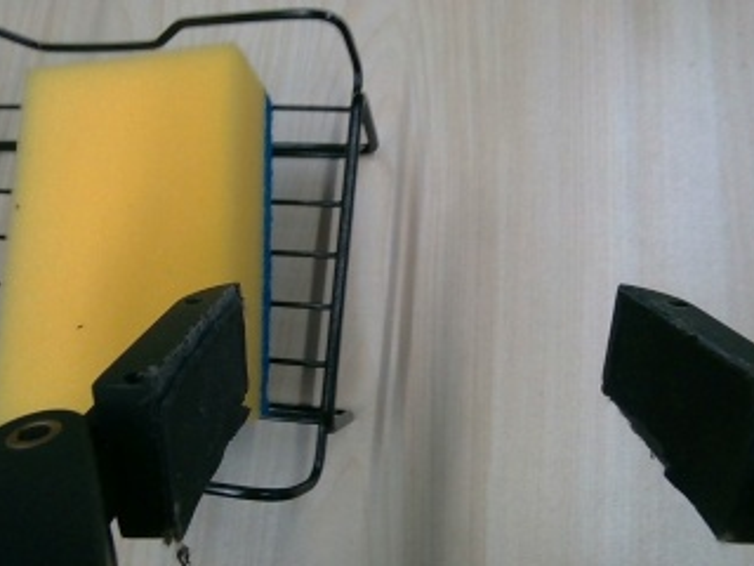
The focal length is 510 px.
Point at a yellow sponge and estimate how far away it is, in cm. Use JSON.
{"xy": [140, 218], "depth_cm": 14.7}
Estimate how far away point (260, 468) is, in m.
0.190
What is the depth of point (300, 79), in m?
0.220
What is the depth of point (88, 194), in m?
0.150
